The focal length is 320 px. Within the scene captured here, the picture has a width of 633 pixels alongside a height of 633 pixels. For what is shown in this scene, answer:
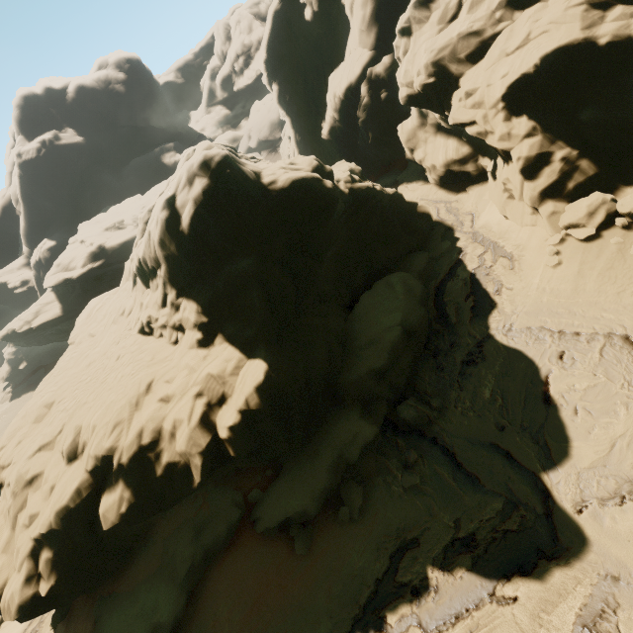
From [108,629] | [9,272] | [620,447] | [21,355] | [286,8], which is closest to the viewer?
[620,447]

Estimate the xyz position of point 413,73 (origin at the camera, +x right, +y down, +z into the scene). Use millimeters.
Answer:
(5502, -13713, 17875)

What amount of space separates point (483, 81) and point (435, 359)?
1322 centimetres

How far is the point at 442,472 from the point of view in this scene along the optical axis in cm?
1009

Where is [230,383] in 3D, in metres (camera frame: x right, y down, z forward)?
(-2.88, 2.24, 10.64)

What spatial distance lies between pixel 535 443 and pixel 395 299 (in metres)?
7.73

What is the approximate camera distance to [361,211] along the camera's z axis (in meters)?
16.6

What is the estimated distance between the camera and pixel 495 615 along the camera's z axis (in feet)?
24.1

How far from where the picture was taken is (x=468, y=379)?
1194cm

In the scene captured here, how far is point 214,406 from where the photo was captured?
10.6 meters

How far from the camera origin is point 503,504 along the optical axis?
864 centimetres

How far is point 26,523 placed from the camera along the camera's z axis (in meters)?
12.6

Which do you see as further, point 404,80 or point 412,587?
point 404,80

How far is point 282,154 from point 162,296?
4925 cm

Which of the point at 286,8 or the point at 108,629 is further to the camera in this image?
the point at 286,8

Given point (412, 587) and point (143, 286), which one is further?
point (143, 286)

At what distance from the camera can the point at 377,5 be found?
24.6 m

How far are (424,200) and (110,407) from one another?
2583cm

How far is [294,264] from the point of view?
1323 centimetres

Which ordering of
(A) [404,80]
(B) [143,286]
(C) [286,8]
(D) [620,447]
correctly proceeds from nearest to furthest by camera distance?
(D) [620,447]
(B) [143,286]
(A) [404,80]
(C) [286,8]

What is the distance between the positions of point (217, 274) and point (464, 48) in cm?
1672

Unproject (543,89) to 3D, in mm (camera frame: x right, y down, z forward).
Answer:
(9553, -9553, 13320)

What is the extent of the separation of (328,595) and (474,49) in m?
23.7
